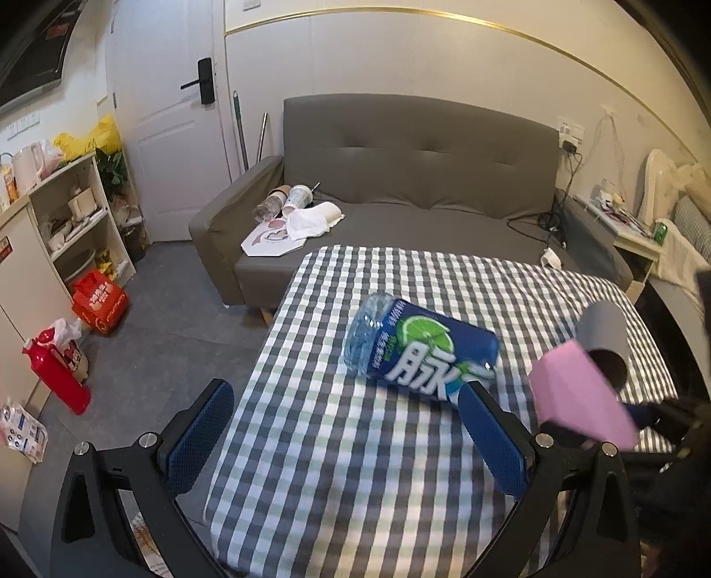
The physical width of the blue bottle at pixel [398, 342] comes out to 6 centimetres.
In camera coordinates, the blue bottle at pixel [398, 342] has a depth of 18 centimetres.
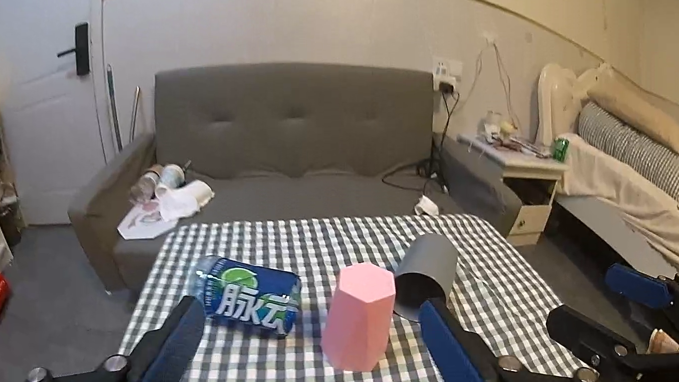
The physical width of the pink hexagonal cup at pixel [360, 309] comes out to 6 centimetres.
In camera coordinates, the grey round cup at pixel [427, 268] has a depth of 31 centimetres.
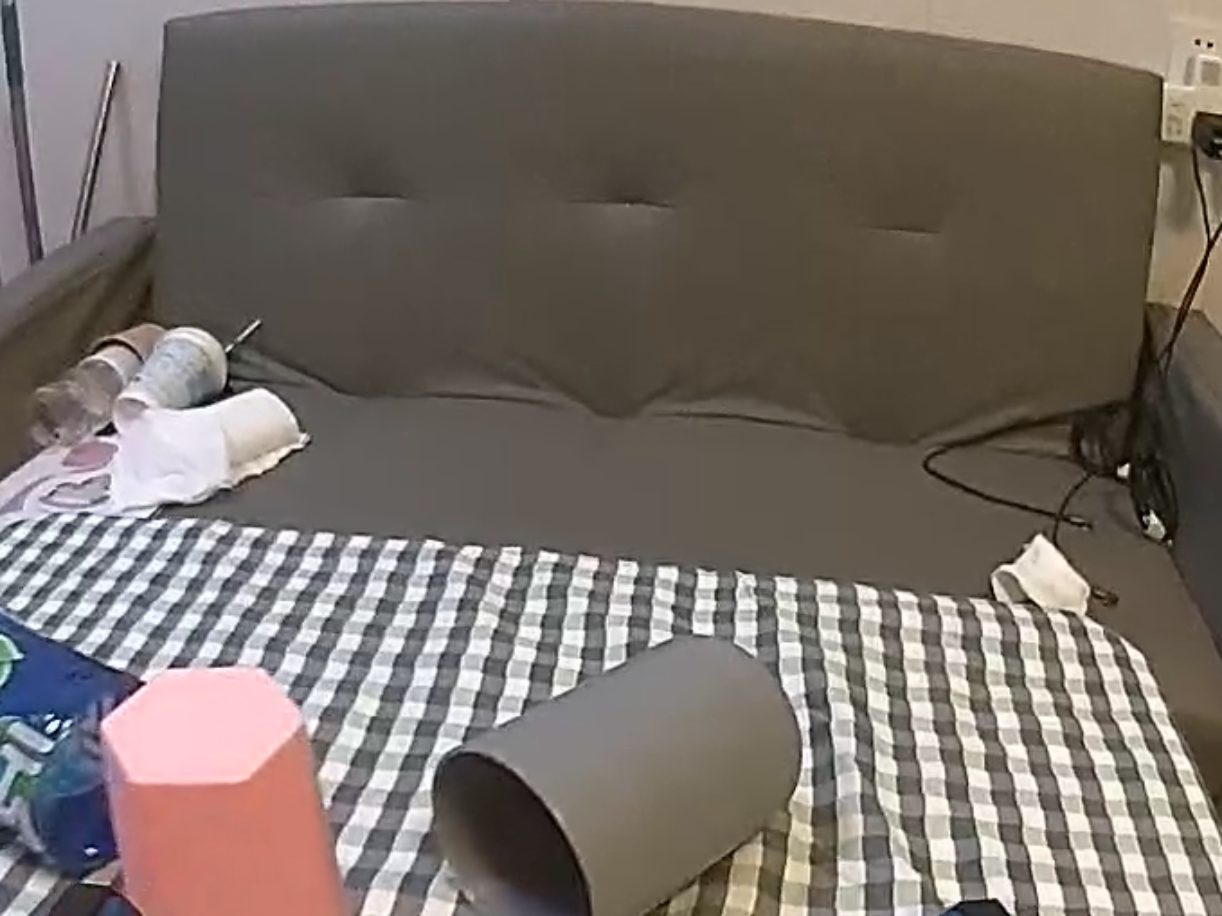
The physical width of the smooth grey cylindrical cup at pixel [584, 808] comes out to 7 centimetres.
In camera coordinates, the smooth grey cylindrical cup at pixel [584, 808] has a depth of 29 centimetres.
